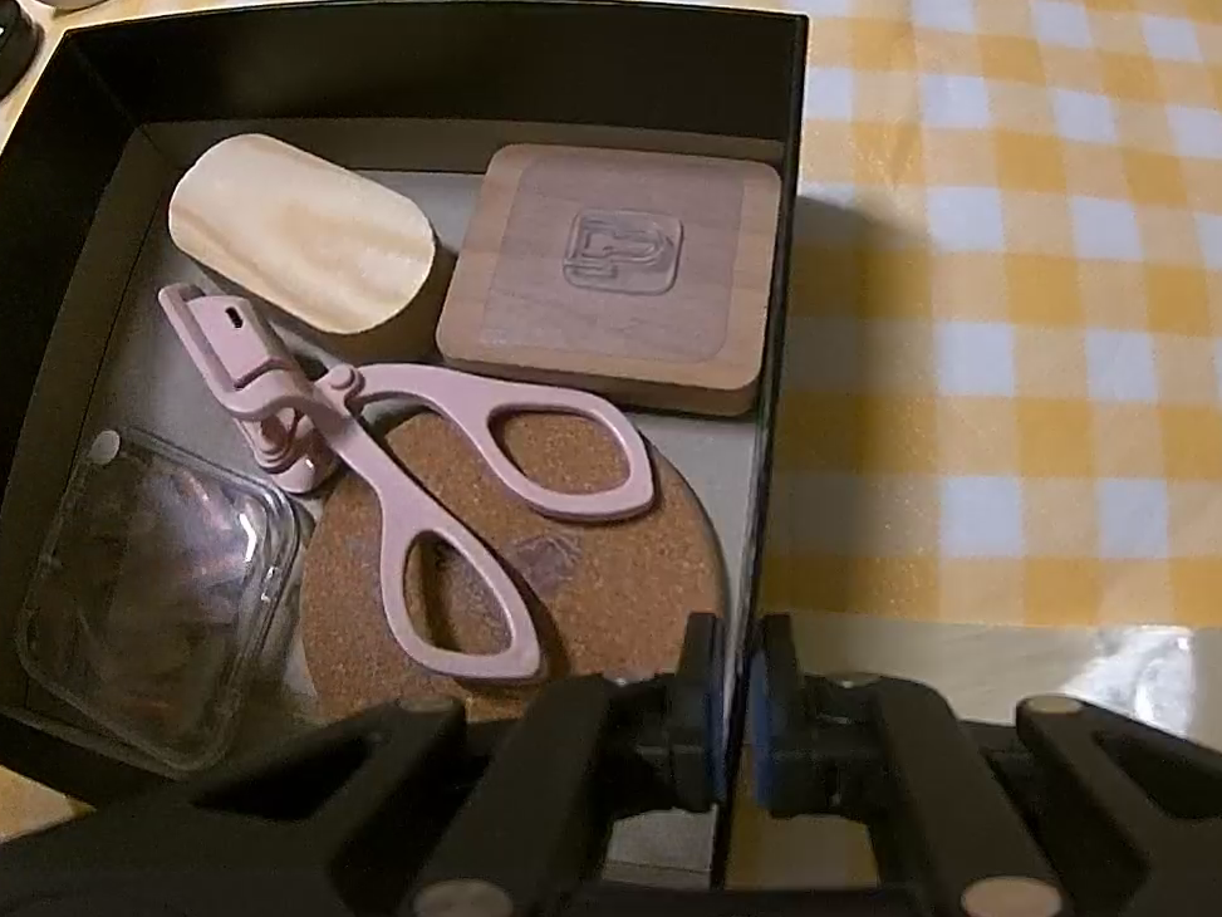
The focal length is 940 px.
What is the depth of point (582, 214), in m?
0.219
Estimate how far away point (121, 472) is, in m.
0.207
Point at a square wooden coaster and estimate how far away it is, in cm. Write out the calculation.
Position in the image: (616, 273)
Edge pixels: (459, 254), (767, 293)
Size in the image = √((767 − 459)² + (293 − 254)²) = 310 px
Actual size ≈ 7.4 cm
Depth = focal length × actual size ÷ size in the image = 940 × 7.4 ÷ 310 = 22.4 cm
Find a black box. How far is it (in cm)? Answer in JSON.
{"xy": [393, 86], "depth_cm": 21.1}
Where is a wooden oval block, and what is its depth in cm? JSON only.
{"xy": [323, 244], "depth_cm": 20.9}
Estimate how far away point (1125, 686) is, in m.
0.191
